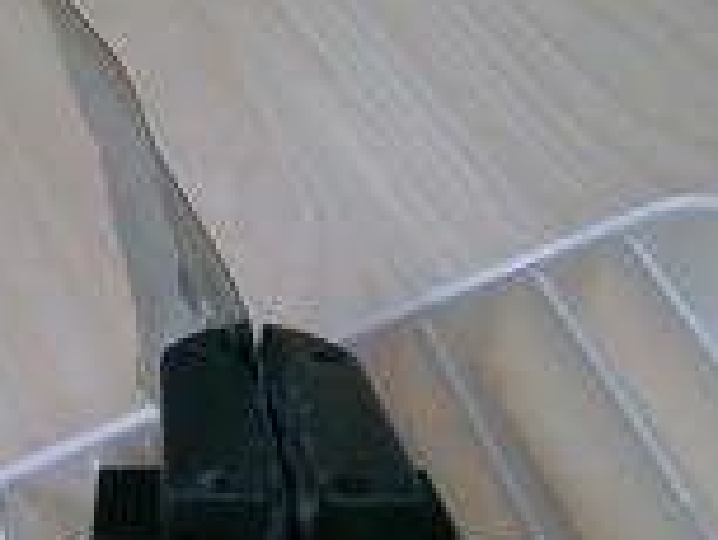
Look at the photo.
1. How far does the surface at [588, 476] lie from the point of view of this shot?
1) 50.6cm
2) 27.5cm
2) 27.5cm
2. Report the depth value at the surface at [363, 293].
1) 30.5cm
2) 50.7cm
1) 30.5cm
3. Does the surface at [396, 49] lie farther from the camera than the surface at [265, 429]?
1) No
2) Yes
2) Yes
4. Work out how far the surface at [405, 293] is from the camera's viewpoint.
1) 101.4cm
2) 30.6cm
3) 184.6cm
4) 55.7cm
2) 30.6cm
